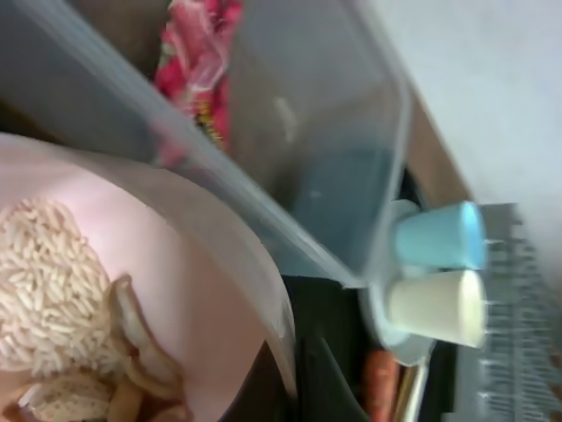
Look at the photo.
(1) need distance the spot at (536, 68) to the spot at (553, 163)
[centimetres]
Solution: Roughly 20.4 cm
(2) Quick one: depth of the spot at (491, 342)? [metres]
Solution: Roughly 0.483 m
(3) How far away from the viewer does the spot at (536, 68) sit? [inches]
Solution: Roughly 19.9 in
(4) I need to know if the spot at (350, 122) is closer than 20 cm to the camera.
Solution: No
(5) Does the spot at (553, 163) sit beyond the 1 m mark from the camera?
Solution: No
